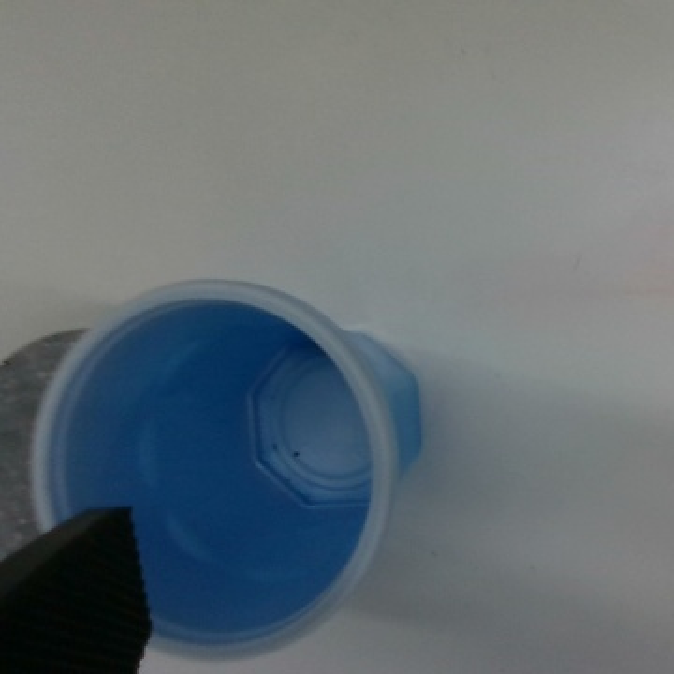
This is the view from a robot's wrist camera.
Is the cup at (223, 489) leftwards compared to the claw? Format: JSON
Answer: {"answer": true}
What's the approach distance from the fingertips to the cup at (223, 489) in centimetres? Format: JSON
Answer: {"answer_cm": 9.7}
